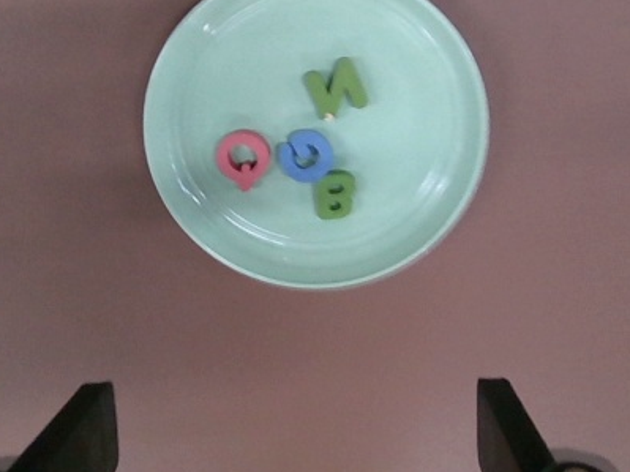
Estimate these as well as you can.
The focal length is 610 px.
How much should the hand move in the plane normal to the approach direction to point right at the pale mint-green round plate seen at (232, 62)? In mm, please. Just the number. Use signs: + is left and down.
(+48, -98)

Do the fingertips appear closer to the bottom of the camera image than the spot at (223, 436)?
no

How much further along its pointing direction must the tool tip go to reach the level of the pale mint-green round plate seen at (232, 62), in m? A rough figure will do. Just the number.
0.21

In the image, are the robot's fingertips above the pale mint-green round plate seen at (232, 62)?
no

